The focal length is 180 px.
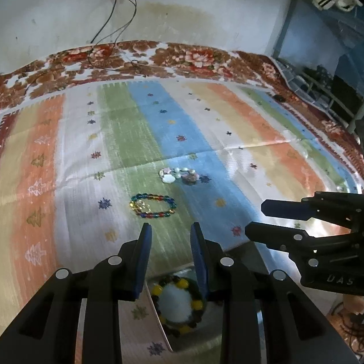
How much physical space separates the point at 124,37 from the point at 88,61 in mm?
270

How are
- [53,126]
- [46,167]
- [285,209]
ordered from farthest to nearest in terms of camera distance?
[53,126]
[46,167]
[285,209]

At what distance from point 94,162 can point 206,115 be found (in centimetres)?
33.2

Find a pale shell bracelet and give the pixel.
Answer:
(179, 175)

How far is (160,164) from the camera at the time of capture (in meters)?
0.34

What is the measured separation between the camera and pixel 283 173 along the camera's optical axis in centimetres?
40.2

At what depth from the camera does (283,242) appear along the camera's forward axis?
10.8 cm

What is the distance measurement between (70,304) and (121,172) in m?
0.28

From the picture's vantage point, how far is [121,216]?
0.26 meters

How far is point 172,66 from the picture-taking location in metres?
0.73

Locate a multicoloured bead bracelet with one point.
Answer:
(153,205)

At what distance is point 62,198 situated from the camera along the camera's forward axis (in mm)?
248

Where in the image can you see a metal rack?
(331, 98)

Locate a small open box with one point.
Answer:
(184, 337)

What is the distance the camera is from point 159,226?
0.26 m

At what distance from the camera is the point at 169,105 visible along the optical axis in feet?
1.57

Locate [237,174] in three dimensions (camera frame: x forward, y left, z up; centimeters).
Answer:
(36.2, -11.7, 1.6)

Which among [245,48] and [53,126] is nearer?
[53,126]

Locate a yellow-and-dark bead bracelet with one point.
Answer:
(177, 303)

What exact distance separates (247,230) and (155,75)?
2.286 ft

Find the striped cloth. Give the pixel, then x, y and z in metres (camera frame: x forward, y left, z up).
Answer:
[24, 197], at (0.226, 0.289, -0.027)

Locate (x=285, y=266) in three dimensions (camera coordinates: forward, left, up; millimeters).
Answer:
(245, -185, -146)

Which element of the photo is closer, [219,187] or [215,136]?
[219,187]
